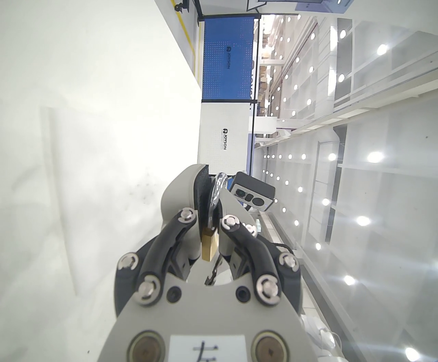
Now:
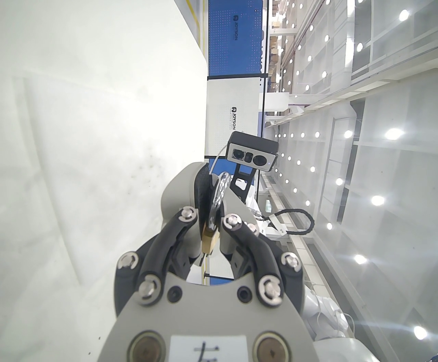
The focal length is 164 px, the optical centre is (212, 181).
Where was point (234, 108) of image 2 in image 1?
[225, 129]
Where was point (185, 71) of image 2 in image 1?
[181, 100]
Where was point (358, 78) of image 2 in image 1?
[340, 106]
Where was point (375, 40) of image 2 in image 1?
[356, 72]
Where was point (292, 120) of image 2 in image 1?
[280, 142]
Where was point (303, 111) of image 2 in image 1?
[289, 135]
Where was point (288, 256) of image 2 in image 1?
on the gripper
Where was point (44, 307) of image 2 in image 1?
[44, 314]
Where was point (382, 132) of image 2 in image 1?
[364, 155]
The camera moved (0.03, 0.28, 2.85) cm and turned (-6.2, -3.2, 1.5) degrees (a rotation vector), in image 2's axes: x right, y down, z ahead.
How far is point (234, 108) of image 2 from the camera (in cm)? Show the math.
In image 1: (225, 129)
Lens distortion: small
With the camera's turn undone = (225, 129) rotated by (6.2, 3.2, -1.5) degrees = (233, 108)
Shift in x = 233 - 234 = -1 px, too small to triangulate
Depth by eye ≈ 288.1 cm
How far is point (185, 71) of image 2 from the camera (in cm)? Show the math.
In image 1: (181, 100)
Lens distortion: small
With the camera's turn undone = (181, 100) rotated by (6.2, 3.2, -1.5) degrees = (186, 78)
Shift in y = 78 - 71 = 7 px, too small to triangulate
Depth by eye ≈ 39.0 cm
